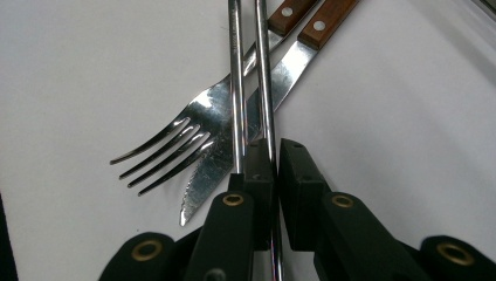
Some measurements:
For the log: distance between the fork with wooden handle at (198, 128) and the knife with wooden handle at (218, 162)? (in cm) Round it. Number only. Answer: 2
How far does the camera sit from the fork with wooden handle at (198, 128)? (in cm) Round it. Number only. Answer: 12
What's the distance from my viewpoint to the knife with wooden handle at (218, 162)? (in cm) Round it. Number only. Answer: 12
